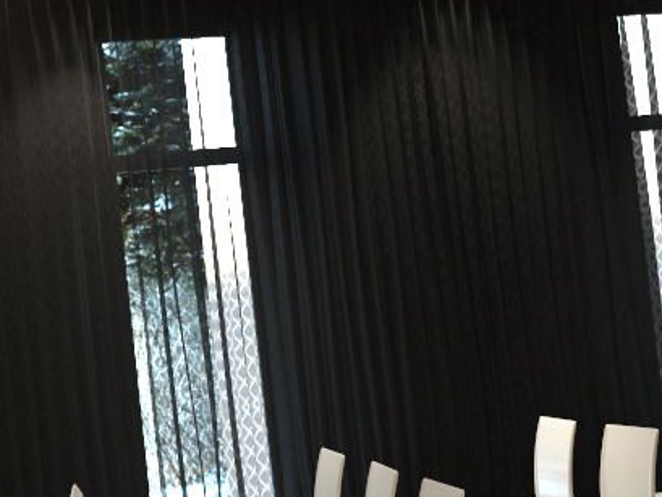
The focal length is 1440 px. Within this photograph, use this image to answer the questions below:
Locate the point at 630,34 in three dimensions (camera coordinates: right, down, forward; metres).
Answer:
(1.85, -1.32, 8.77)

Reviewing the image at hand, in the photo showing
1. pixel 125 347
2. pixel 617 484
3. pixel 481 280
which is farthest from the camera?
pixel 481 280

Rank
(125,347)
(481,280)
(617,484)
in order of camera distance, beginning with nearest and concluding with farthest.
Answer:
(617,484)
(125,347)
(481,280)

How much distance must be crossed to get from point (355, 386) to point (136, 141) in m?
1.82

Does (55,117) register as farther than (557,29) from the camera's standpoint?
No

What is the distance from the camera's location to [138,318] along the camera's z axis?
7860mm

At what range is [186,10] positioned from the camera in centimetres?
799

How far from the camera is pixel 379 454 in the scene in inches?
319

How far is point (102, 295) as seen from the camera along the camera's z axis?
306 inches

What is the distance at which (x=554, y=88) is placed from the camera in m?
8.59

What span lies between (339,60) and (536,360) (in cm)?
212

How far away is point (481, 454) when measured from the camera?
8.31 meters

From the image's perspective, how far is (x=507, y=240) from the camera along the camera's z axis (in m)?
8.44

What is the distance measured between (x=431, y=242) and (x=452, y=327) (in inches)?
20.2

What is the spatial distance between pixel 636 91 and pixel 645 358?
1.64 m

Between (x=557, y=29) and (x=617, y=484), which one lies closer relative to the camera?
(x=617, y=484)

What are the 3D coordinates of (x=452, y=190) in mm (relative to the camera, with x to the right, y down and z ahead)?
(710, -340, 8346)

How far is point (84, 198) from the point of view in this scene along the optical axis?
308 inches

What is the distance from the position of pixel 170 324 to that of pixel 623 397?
274 cm

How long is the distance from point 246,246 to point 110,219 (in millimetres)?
754

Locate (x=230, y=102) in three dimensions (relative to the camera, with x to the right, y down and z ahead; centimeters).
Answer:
(-56, -81, 804)

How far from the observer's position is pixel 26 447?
25.4 feet

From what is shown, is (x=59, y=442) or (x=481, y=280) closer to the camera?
(x=59, y=442)
